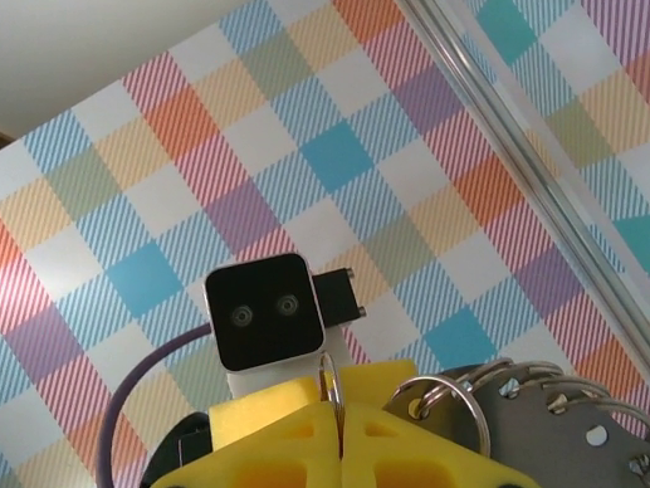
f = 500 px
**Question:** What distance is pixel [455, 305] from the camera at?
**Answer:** Roughly 767 mm from the viewpoint.

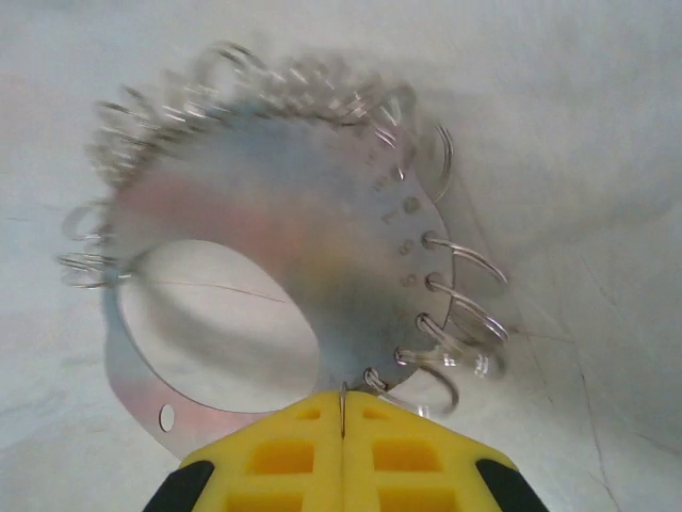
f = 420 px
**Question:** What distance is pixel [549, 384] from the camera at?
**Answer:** Roughly 109 mm from the viewpoint.

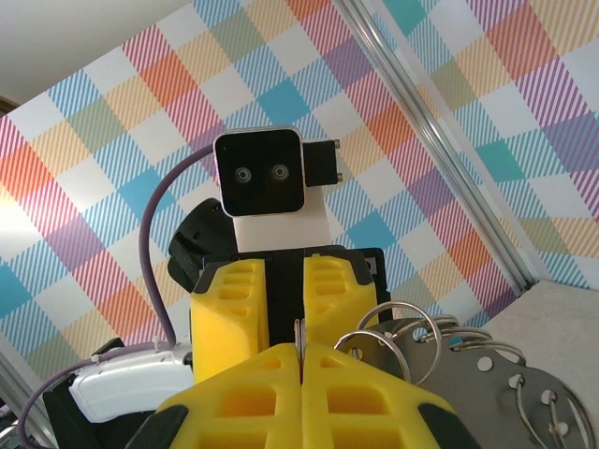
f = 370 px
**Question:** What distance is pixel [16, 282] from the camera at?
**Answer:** Roughly 738 mm from the viewpoint.

